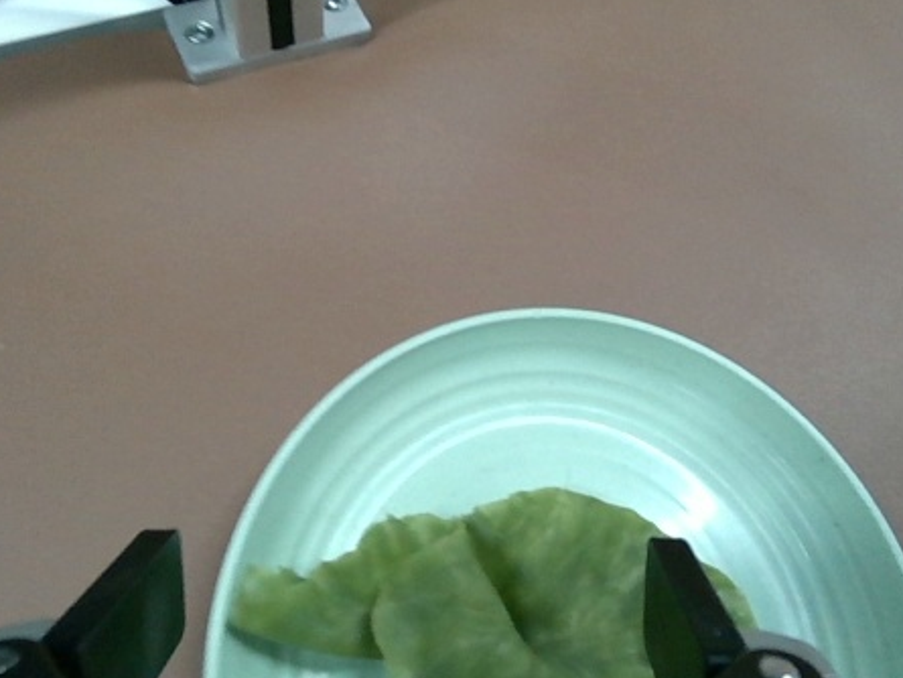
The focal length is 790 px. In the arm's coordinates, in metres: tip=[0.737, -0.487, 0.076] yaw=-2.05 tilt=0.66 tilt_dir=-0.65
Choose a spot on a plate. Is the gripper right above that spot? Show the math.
Plate: at (492, 407)
Going straight down, the gripper lands at: (402, 615)
Offset right in the image ≈ 0.028 m
Offset up in the image ≈ 0.067 m
Image right, in the arm's axes = (cos(yaw), sin(yaw)) = (cos(-2.05), sin(-2.05)) = (-0.461, -0.887)
Image up, in the arm's axes = (-sin(yaw), cos(yaw)) = (0.887, -0.461)
Move = offset right × image right + offset up × image up = 0.028 × (-0.461, -0.887) + 0.067 × (0.887, -0.461) = (0.047, -0.056) m
Target = tip + move = (0.737, -0.487) + (0.047, -0.056) = (0.784, -0.543) m
Length of the move = √(0.047² + (-0.056)²) = 0.073 m
Lined up (within 0.02 m)? 0.073 ≥ 0.02, so no
